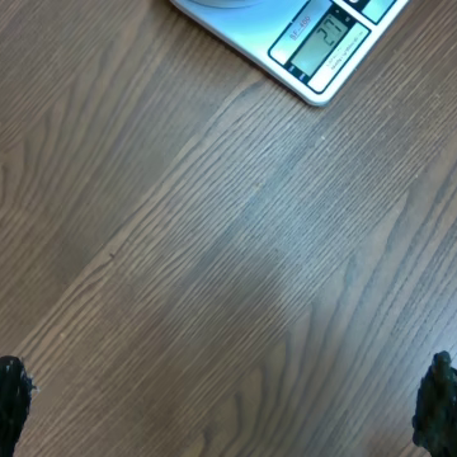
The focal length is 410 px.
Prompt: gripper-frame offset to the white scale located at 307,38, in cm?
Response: right: 6.4; up: 6.5; forward: 29.3

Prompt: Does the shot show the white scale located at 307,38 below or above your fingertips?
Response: Above

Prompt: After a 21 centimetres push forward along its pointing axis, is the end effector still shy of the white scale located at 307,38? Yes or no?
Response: Yes

